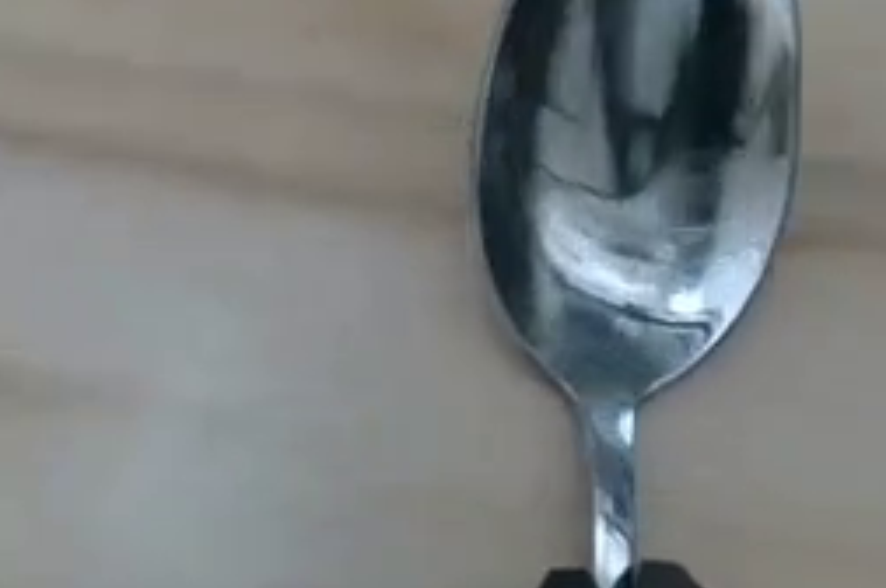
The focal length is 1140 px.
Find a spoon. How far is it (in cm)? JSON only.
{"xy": [642, 92], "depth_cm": 11.5}
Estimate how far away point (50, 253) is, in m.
0.113
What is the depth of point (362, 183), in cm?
11.8
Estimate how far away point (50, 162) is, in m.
0.115
